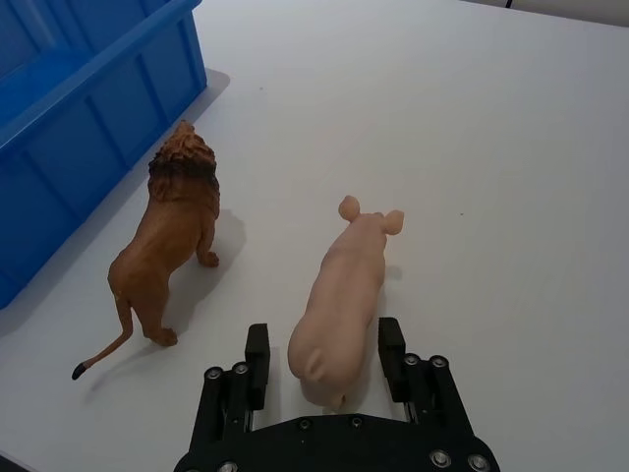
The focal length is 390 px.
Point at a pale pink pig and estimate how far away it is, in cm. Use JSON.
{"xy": [345, 285], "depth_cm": 16.7}
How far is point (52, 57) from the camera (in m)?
0.334
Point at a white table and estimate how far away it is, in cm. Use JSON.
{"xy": [491, 148], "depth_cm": 27.1}
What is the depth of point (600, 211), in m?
0.236
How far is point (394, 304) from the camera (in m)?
0.201
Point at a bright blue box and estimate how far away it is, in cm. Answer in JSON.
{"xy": [88, 109], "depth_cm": 21.0}
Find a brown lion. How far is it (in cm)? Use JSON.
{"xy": [173, 236], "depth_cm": 17.2}
